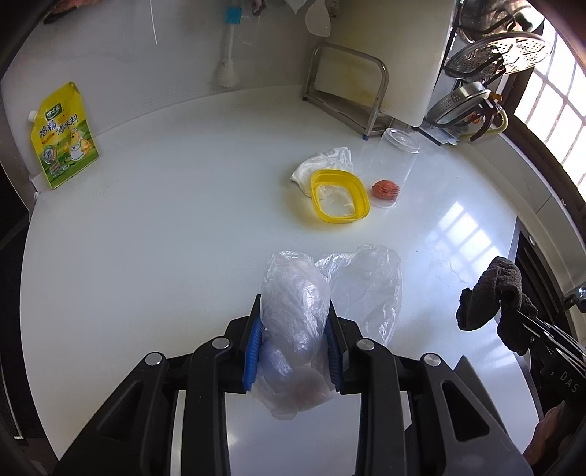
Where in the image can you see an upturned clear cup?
(396, 161)

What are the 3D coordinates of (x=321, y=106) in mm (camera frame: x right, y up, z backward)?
(66, 323, -449)

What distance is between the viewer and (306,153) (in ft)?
1.085

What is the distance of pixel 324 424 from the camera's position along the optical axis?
13.8cm

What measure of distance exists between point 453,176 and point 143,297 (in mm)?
591

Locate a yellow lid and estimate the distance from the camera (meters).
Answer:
(338, 195), 0.281 meters

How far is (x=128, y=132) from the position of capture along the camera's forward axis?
0.300 meters

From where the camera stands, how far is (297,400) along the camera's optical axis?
3.49 inches

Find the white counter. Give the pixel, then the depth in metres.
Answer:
(182, 238), 0.217 metres

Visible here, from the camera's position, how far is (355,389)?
0.215 ft

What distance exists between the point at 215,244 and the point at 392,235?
20.6cm

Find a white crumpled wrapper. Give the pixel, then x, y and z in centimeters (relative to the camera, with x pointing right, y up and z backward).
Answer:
(322, 164), at (3.9, 10.6, -28.3)

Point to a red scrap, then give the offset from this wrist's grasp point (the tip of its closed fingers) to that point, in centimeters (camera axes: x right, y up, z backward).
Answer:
(385, 188), offset (12.5, 11.1, -15.0)

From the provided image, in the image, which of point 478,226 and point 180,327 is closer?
point 180,327

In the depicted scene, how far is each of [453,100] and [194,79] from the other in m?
0.501

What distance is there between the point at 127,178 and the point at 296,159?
0.261 m

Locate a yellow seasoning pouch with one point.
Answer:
(62, 137)

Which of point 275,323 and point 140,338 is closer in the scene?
point 275,323

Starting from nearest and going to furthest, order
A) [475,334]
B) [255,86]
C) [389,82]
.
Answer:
[475,334], [389,82], [255,86]

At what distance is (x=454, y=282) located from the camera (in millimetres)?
235

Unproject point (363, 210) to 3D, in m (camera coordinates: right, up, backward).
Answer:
(0.085, 0.042, -0.260)

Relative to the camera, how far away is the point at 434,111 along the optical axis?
33.2 centimetres

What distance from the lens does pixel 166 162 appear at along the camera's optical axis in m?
0.283
